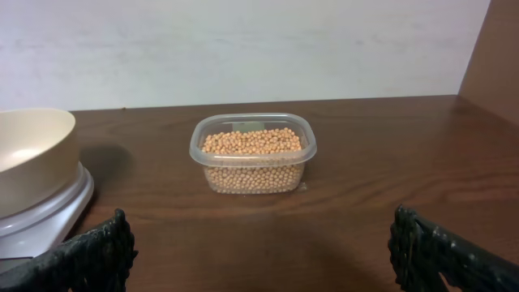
<question>Guess how far the scale near 35,229 is from the lens.</question>
<answer>27.6 cm</answer>
<question>how far from the bowl near 38,142 are the gripper tips right now</question>
<answer>39.3 cm</answer>
<question>how far left or right do the fingers have to go to be in line with the scale near 35,229</question>
<answer>Left 23.6 cm</answer>
